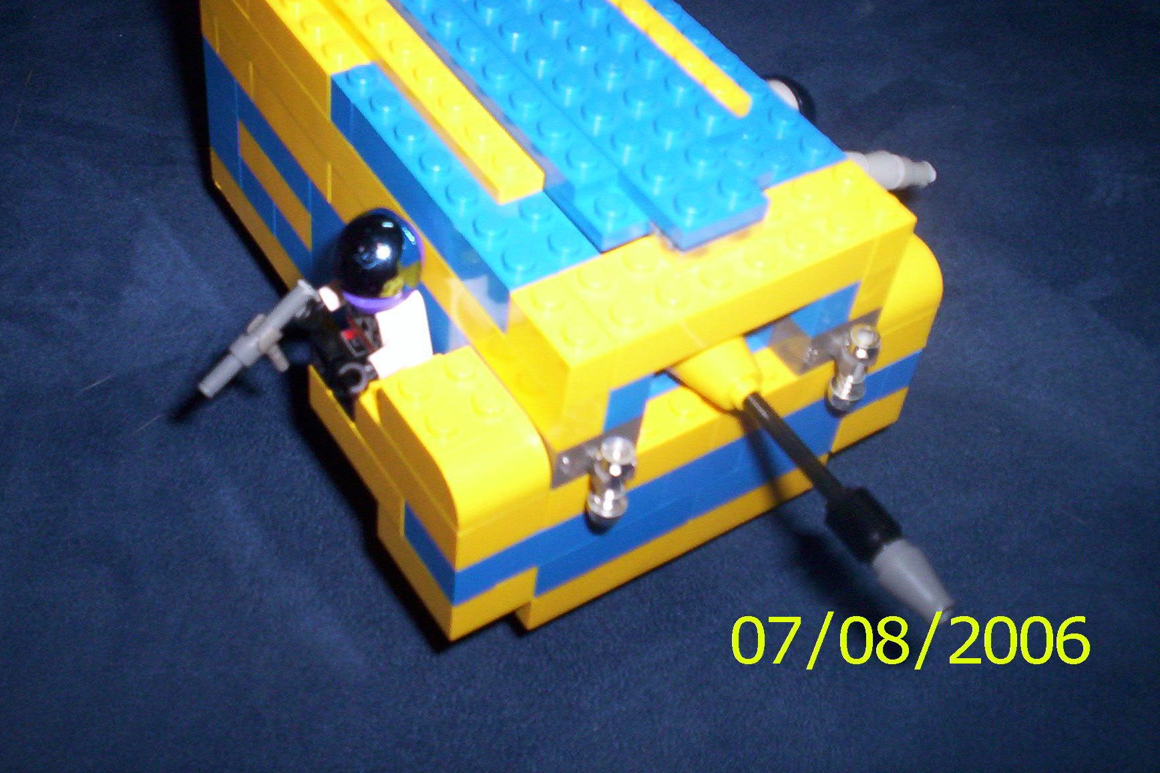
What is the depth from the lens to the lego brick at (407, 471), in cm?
23.1
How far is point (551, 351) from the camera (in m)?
0.210
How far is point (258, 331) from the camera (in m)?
0.237
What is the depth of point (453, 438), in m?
0.216
